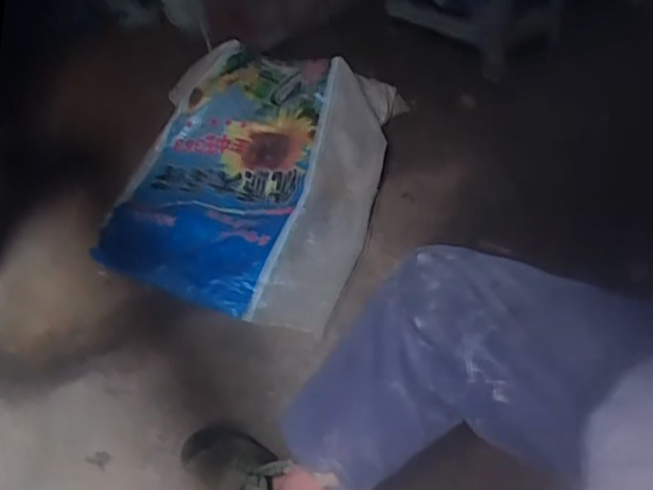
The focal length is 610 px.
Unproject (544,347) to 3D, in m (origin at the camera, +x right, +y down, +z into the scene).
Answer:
(0.170, 0.080, 0.479)

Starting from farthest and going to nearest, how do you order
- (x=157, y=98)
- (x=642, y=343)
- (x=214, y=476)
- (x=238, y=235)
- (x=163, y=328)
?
(x=157, y=98)
(x=238, y=235)
(x=163, y=328)
(x=214, y=476)
(x=642, y=343)

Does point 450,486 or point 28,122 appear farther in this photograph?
point 28,122

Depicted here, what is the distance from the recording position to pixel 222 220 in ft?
4.066

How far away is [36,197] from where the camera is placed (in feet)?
4.376

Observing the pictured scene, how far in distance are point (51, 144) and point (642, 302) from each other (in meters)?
1.251

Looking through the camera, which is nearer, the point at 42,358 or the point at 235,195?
the point at 42,358

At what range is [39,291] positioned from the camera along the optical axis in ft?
3.733

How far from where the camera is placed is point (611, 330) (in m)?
0.460

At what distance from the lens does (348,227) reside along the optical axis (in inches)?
47.49

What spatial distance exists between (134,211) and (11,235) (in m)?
0.310

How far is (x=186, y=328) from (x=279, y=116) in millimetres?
540

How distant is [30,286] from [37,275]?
0.90 inches

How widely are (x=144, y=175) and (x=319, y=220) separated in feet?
1.354

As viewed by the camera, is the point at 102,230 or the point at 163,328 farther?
the point at 102,230

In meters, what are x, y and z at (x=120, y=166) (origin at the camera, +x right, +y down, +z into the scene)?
(-0.475, -0.181, 1.416)

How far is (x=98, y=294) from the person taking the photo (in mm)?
1105

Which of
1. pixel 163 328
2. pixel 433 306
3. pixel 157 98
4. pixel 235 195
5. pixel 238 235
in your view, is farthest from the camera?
pixel 157 98

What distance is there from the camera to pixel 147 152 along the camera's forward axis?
4.813 feet

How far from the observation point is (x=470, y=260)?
1.715ft

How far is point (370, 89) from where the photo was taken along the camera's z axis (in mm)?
1426

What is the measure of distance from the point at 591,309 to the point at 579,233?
880 mm

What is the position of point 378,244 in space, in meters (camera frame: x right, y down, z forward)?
(0.101, -0.001, 1.203)
